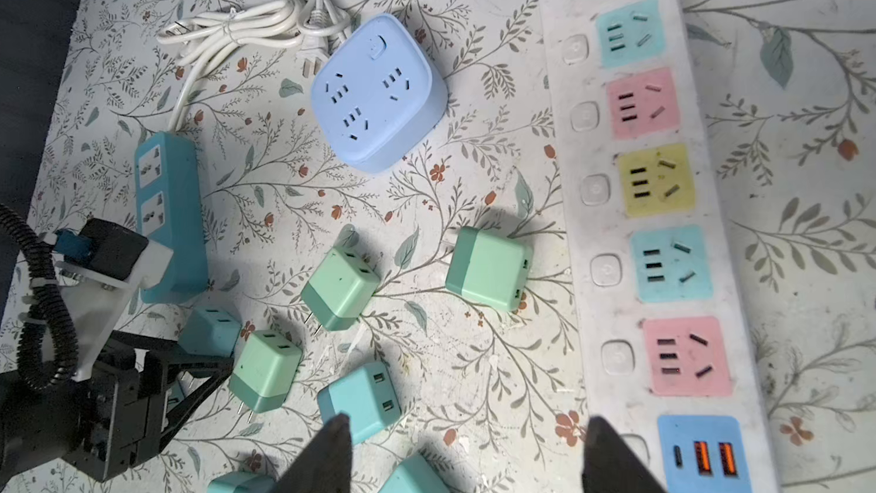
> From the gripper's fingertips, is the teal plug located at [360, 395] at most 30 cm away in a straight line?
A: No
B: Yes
B: Yes
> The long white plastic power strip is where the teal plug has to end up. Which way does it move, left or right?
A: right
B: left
A: right
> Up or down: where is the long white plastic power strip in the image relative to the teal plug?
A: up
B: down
A: up
